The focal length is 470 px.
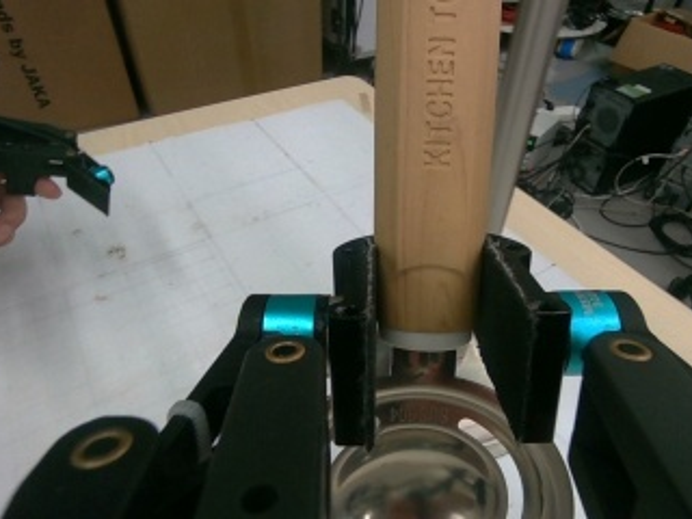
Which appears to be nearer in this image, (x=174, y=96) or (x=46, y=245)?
(x=46, y=245)

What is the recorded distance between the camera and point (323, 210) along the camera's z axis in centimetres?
48.2

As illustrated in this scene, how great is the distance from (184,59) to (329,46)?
2.323 feet

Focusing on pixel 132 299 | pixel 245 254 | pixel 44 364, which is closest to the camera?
pixel 44 364

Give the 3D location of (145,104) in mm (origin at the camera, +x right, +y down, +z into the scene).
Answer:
(-773, -601, 1873)

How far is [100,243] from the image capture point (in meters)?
0.445

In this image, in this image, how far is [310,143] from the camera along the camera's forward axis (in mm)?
575

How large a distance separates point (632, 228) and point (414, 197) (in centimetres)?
164.2

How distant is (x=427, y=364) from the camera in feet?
0.315

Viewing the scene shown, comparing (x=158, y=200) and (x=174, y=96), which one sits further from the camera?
(x=174, y=96)

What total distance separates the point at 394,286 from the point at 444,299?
0.41 inches

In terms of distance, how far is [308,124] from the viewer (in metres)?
0.610

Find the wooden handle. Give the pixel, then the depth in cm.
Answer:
[435,152], 8.7 cm

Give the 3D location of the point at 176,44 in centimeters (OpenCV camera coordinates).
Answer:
(-60.4, -77.1, 171.8)

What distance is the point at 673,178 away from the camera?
144.3 cm

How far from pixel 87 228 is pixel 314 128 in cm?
28.5

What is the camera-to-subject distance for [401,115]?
0.087 meters

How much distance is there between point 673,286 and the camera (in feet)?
3.962
